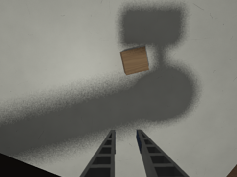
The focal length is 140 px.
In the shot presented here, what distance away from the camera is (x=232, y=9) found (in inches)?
7.05

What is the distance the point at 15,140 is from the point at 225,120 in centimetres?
31.3

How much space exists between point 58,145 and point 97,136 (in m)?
0.060

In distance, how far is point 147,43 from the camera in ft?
0.600

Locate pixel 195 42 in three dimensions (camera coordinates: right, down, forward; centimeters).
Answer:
(9.9, -6.0, 18.6)

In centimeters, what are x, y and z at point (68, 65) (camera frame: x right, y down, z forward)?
(-6.6, -3.0, 18.4)

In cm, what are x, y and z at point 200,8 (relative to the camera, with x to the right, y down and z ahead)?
(10.0, -9.8, 17.7)

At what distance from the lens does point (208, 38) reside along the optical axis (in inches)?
7.31

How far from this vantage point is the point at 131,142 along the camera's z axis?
8.51 inches

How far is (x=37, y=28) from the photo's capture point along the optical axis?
0.171 metres

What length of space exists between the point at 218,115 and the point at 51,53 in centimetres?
25.0

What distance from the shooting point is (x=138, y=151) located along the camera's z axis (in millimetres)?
221

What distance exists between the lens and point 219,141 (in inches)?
8.82

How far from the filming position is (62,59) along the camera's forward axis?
18.2 cm

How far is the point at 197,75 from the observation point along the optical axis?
0.646 feet
